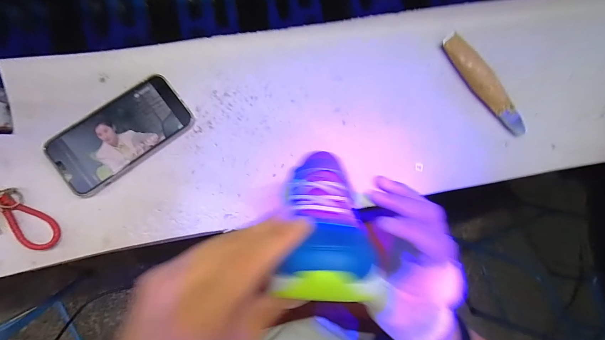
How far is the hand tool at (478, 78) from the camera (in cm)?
37.7
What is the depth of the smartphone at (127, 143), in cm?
33.3
